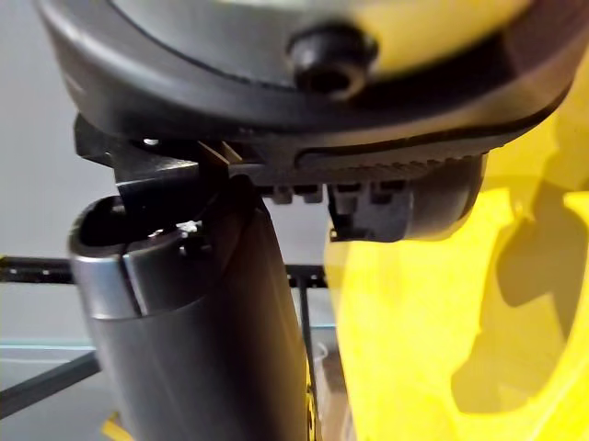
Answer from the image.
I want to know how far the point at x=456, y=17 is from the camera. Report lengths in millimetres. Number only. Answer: 47
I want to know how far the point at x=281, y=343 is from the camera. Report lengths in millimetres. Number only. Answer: 74
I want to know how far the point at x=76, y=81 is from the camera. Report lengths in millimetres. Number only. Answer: 55
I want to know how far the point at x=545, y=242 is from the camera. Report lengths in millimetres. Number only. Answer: 136
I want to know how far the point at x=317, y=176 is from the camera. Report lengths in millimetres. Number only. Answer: 86
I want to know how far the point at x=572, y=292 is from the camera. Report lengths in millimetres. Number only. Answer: 124
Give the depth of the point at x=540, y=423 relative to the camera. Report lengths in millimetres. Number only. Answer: 132
